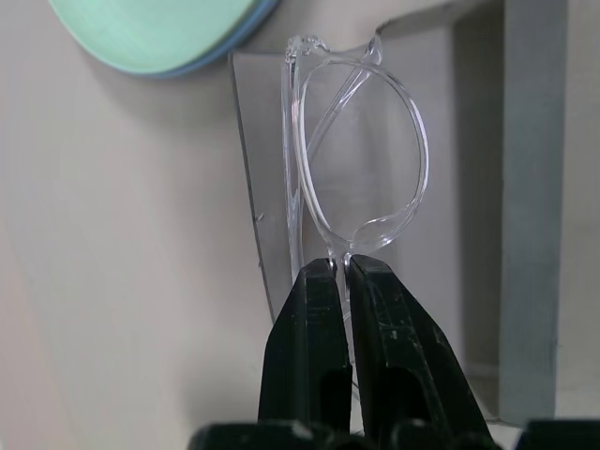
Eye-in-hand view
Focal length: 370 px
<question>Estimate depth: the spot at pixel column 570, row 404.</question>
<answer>Around 0.15 metres.</answer>
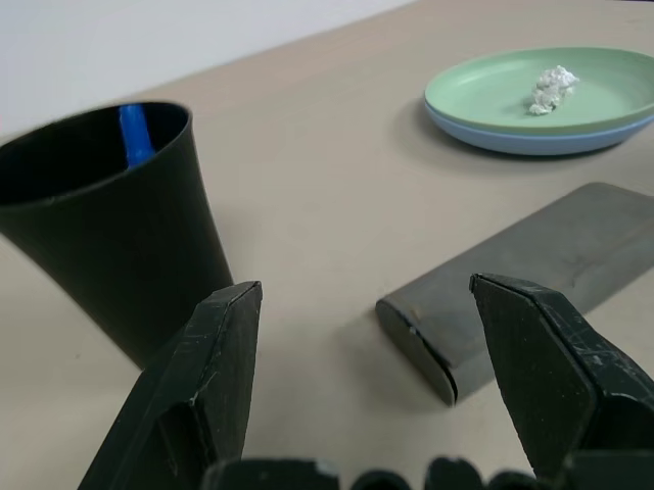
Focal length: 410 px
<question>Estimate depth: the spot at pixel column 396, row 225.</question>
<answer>Around 0.26 metres.</answer>
